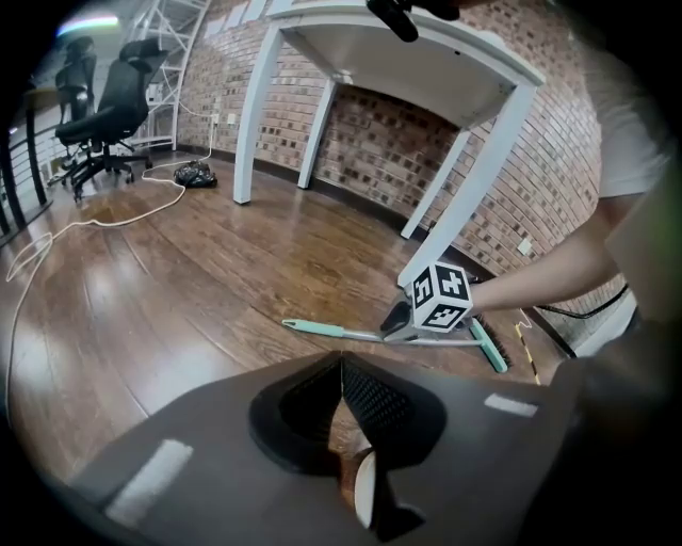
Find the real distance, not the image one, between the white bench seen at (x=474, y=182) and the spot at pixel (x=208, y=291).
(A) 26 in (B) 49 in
A
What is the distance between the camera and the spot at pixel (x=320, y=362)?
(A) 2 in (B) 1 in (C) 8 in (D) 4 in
D
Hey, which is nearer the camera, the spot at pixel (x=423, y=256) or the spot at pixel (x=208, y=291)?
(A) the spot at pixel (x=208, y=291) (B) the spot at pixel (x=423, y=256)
A
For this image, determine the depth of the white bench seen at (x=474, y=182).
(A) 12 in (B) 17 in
A
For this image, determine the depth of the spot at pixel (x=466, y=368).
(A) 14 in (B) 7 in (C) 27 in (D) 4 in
A
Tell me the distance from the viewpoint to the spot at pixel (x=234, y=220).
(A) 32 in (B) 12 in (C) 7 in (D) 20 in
D
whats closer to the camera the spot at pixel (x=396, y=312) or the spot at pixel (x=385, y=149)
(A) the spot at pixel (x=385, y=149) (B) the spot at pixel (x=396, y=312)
B
